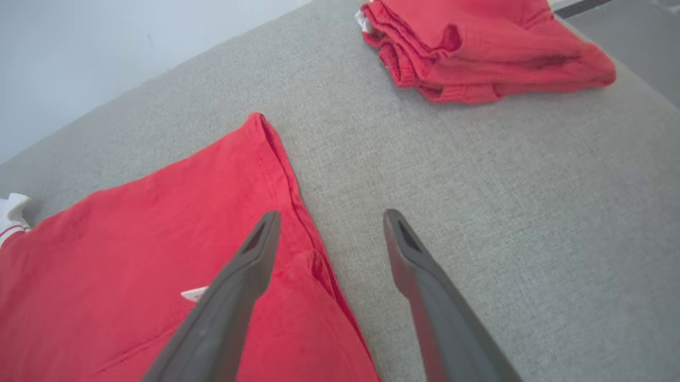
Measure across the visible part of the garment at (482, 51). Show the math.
True span ≈ 15.5 cm
Edge pixels: (379, 51), (601, 51)
Span in the image = 601 - 379 = 222 px
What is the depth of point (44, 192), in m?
0.267
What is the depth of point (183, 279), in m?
0.190
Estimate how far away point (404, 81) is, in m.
0.196
